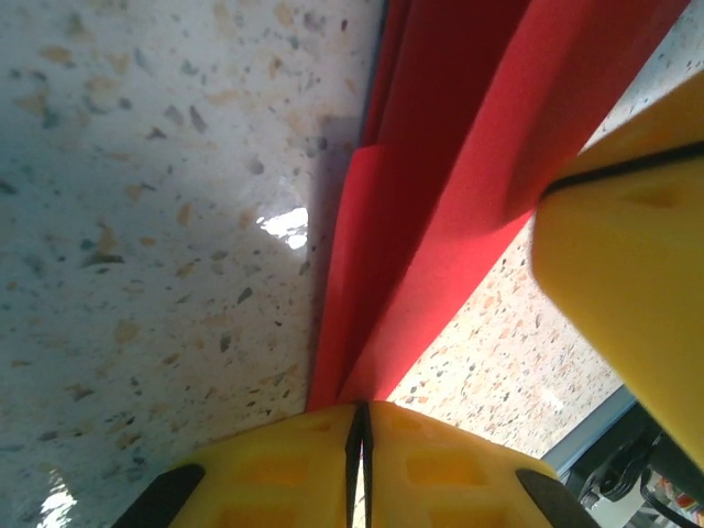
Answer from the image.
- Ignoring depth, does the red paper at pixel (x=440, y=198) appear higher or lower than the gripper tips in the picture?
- higher
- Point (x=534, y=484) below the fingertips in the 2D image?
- yes
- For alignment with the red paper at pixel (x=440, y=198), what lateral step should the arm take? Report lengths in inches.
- right by 0.4 in
